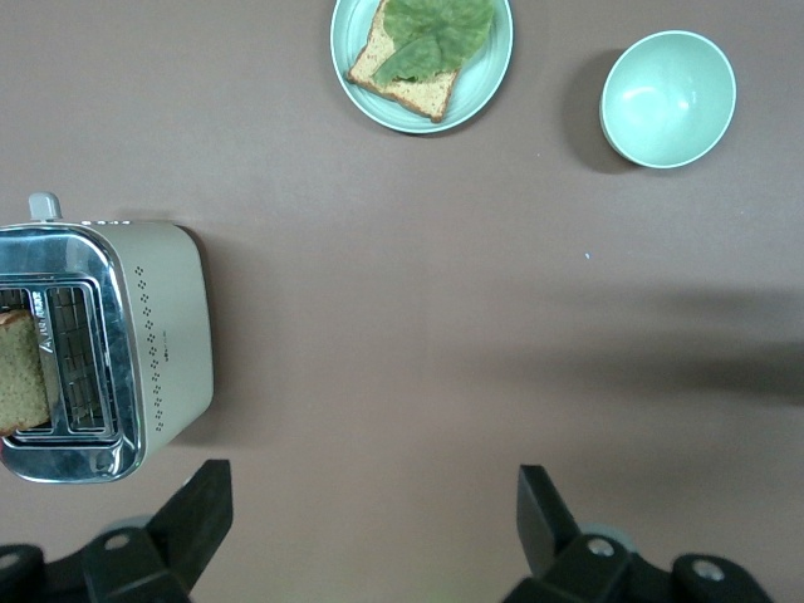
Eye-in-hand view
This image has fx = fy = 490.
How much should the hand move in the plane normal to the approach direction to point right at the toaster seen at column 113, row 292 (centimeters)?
left: 25 cm; up: 5 cm
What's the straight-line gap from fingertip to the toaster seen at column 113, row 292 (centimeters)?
38 cm
